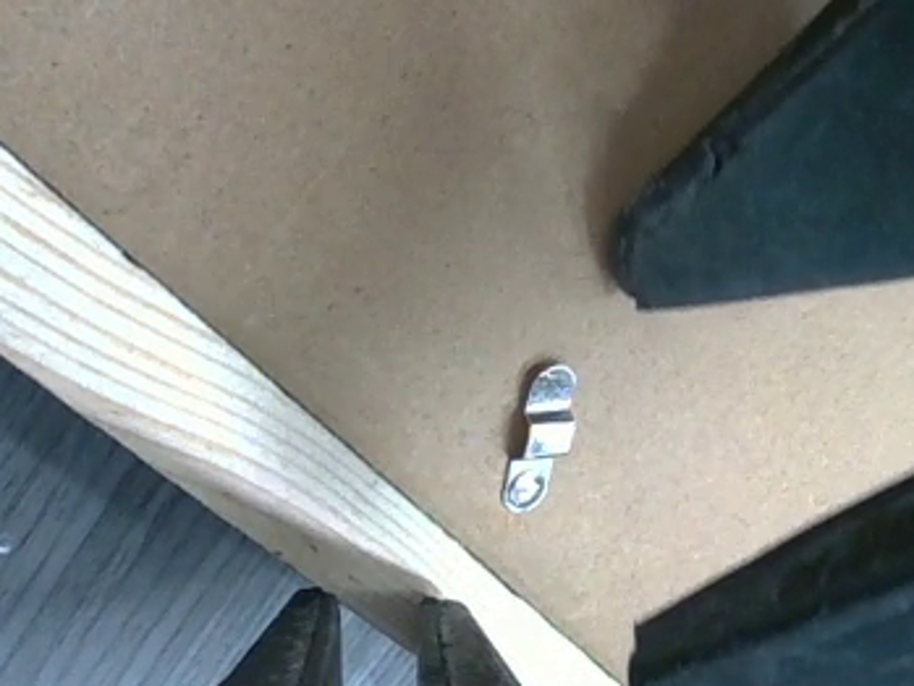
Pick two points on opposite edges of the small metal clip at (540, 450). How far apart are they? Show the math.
Physical size ~ 2.2 cm
Endpoints: (524, 512), (563, 365)
Size in the image = sqrt((563 - 524)**2 + (512 - 365)**2) = 152 px
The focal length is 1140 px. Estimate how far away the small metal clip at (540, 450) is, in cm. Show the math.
Depth = focal length * physical size / size in the image = 1140 * 2.2 / 152 = 16.5 cm
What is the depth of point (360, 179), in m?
0.128
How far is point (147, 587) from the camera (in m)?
0.151
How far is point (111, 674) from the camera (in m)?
0.154
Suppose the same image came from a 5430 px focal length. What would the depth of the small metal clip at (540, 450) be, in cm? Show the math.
Depth = focal length * physical size / size in the image = 5430 * 2.2 / 152 = 78.6 cm
